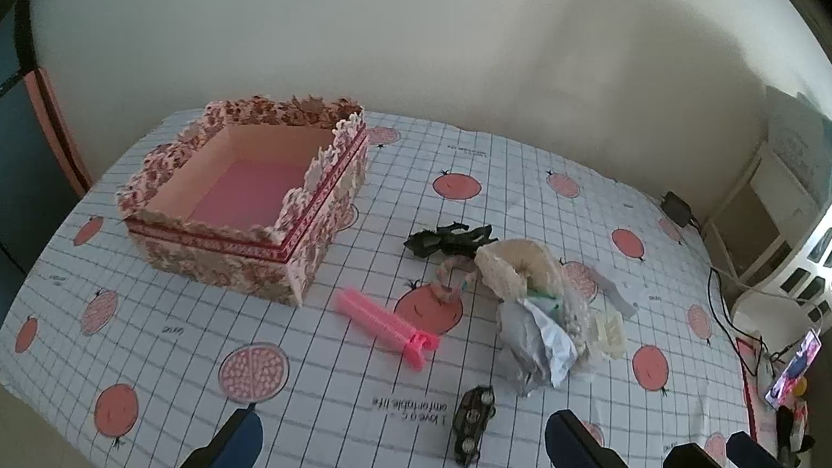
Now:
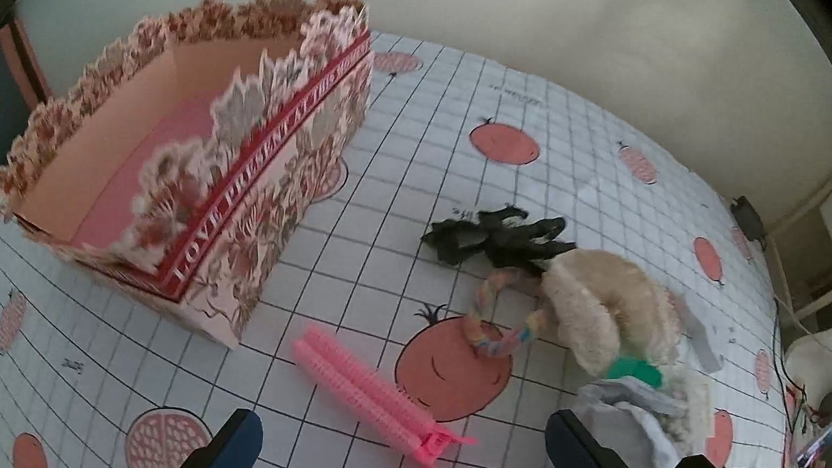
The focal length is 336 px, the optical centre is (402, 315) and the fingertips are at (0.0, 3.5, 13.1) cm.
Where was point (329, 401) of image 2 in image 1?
[358, 329]
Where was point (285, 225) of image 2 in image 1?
[327, 240]
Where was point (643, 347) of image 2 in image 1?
[544, 287]
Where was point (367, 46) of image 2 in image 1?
[363, 134]
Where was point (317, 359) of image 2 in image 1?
[351, 302]
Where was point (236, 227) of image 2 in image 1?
[309, 233]
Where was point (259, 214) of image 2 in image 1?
[317, 230]
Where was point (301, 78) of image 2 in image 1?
[334, 159]
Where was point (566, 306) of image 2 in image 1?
[485, 266]
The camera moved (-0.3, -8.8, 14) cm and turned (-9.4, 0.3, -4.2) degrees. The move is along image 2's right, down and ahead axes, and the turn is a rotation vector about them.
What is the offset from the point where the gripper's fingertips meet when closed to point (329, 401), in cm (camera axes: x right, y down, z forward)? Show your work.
Match in image 1: (358, 329)
Lens distortion: small
Without the rotation = (358, 329) rotated by (9.4, -0.3, 4.2) degrees = (357, 270)
Shift in y = 270 - 401 = -131 px
Pixels from centre = 270 - 315 = -45 px
Depth = (focal length × move down - pixels from centre × move ahead) / shift = (336 × (-8.8) - (-45) × 14) / (-131) = (-2956.8 - (-630)) / (-131) = -2326.8 / (-131) = 17.8 cm
Right of the camera ≈ -4.0 cm
Down from the camera ≈ 4.8 cm
From the fingertips = (right, down, depth) - fingertips = (-4.0, 4.8, 17.8) - (0.0, 3.5, 13.1) = (-4.0, 1.3, 4.7) cm
If I closed now, would that point be between the fingertips? no
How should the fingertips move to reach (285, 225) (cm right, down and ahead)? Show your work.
Match in image 1: (327, 240)
Lens distortion: small
Without the rotation = (327, 240) rotated by (9.4, -0.3, 4.2) degrees = (329, 173)
Shift in y = 173 - 225 = -52 px
Pixels from centre = 173 - 315 = -142 px
Depth = (focal length × move down - pixels from centre × move ahead) / shift = (336 × (-8.8) - (-142) × 14) / (-52) = (-2956.8 - (-1988)) / (-52) = -968.8 / (-52) = 18.6 cm
Right of the camera ≈ -6.9 cm
Down from the camera ≈ -5.3 cm
From the fingertips = (right, down, depth) - fingertips = (-6.9, -5.3, 18.6) - (0.0, 3.5, 13.1) = (-6.9, -8.8, 5.5) cm
If I closed now, would that point be between the fingertips? no
